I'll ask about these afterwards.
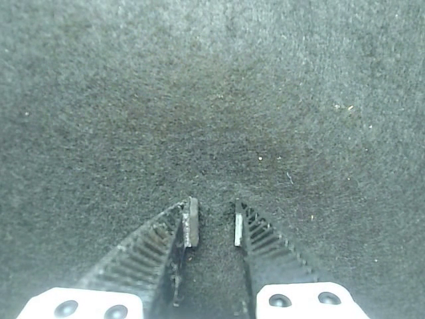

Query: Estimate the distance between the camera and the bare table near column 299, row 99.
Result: 13.6 cm
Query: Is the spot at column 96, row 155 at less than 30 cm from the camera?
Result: yes
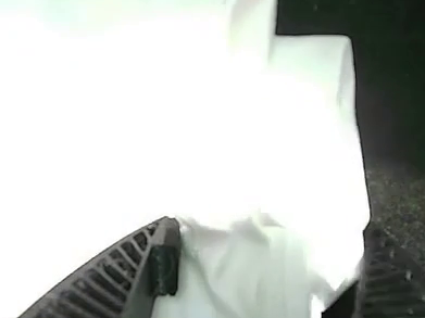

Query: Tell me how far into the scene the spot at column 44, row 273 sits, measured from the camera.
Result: 12.1 cm
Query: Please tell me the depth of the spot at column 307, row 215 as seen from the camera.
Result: 11.8 cm
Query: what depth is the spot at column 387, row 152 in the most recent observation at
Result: 12.2 cm
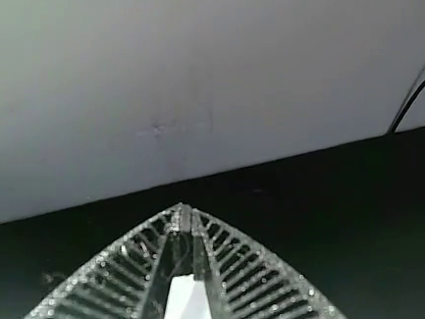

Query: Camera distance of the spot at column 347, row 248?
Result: 30.7 cm
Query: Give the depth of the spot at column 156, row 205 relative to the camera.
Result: 32.5 cm
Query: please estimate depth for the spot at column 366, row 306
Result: 27.6 cm
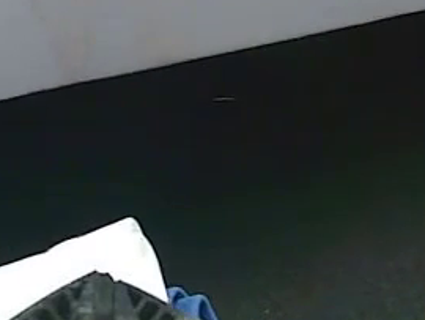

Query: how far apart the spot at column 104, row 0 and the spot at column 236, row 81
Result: 6.6 cm
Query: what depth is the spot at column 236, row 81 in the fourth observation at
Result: 30.6 cm
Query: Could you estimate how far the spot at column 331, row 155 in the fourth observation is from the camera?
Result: 28.4 cm
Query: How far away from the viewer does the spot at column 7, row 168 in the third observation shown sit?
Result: 29.0 cm
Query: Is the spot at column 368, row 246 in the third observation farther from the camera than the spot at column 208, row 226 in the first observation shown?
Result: yes
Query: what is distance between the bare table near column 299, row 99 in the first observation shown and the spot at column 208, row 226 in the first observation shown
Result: 7.2 cm
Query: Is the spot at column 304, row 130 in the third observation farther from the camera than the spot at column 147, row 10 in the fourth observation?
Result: yes
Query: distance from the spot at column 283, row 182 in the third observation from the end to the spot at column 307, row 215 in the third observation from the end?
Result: 1.0 cm
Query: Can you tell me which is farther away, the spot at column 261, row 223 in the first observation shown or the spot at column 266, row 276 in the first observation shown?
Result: the spot at column 261, row 223 in the first observation shown
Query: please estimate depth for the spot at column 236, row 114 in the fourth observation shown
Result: 29.2 cm
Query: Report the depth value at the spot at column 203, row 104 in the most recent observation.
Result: 29.3 cm
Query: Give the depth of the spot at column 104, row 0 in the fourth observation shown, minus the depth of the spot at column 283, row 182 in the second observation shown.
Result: 16.0 cm
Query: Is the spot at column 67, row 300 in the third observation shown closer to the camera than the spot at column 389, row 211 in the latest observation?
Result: yes
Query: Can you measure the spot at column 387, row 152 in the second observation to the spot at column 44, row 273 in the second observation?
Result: 9.0 cm
